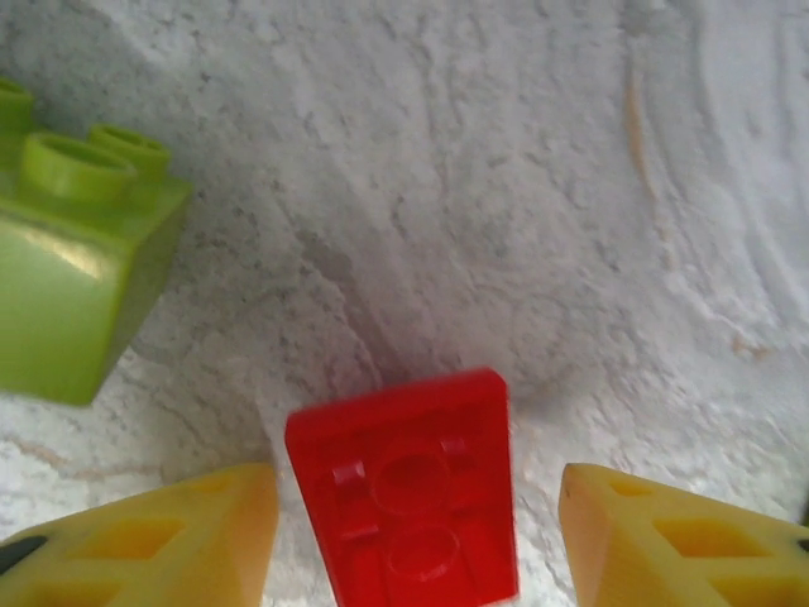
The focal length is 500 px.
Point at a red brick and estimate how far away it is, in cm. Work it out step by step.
Position in the image: (405, 531)
Edge pixels: (311, 521), (511, 482)
Apparent span = √((511 - 311)² + (521 - 482)²) = 204 px
Physical span ≈ 3.0 cm
Distance = focal length · physical span / apparent span = 500 · 3.0 / 204 = 7.4 cm
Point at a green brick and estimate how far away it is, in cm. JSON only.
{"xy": [77, 272], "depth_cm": 4.4}
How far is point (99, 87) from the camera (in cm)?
6.6
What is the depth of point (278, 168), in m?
0.074
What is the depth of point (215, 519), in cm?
6.9
